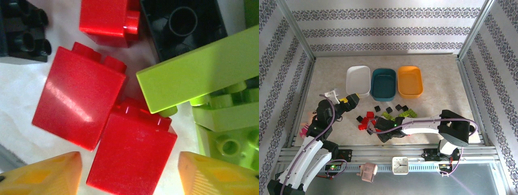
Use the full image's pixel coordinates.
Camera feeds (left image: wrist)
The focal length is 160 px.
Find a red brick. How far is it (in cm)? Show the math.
Position in the image: (131, 152)
Edges: (100, 141), (165, 165)
Span in pixels = √((165 - 100)² + (165 - 141)²) = 69 px
Physical span ≈ 3.2 cm
Distance = focal length · physical span / span in pixels = 160 · 3.2 / 69 = 7.4 cm
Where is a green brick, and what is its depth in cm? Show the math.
Position in the image: (198, 79)
Edges: (196, 49), (213, 91)
Span in pixels = √((213 - 196)² + (91 - 49)²) = 45 px
Physical span ≈ 1.9 cm
Distance = focal length · physical span / span in pixels = 160 · 1.9 / 45 = 6.8 cm
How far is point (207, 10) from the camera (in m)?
0.072
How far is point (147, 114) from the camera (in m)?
0.074
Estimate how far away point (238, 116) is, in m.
0.067
